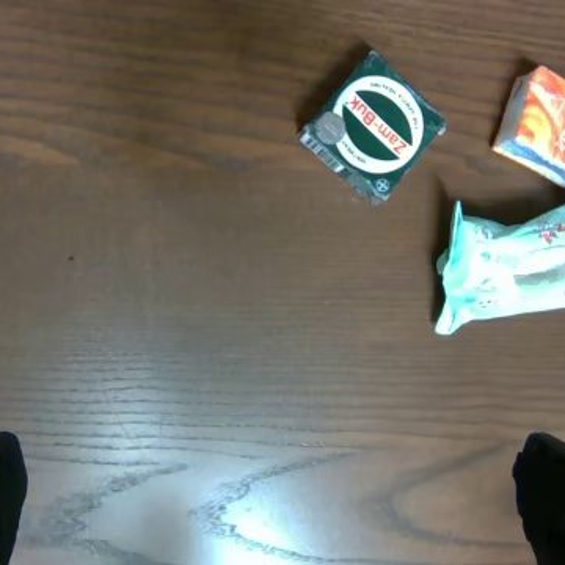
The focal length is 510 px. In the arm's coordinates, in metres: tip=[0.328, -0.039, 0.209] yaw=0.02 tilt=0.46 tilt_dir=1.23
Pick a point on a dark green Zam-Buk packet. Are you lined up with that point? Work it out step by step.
Dark green Zam-Buk packet: pixel (375, 126)
Where the gripper would land: (200, 329)
Gap right in the image ≈ 0.098 m
Gap up in the image ≈ 0.121 m
Image right, in the arm's axes = (cos(yaw), sin(yaw)) = (cos(0.02), sin(0.02)) = (1.000, 0.020)
Image up, in the arm's axes = (-sin(yaw), cos(yaw)) = (-0.020, 1.000)
Move = gap right * image right + gap up * image up = 0.098 * (1.000, 0.020) + 0.121 * (-0.020, 1.000) = (0.096, 0.123) m
New position = tip + move = (0.328, -0.039) + (0.096, 0.123) = (0.424, 0.084) m
Length of the move = sqrt(0.096^2 + 0.123^2) = 0.156 m
Lined up (within 0.02 m)? 0.156 >= 0.02, so no
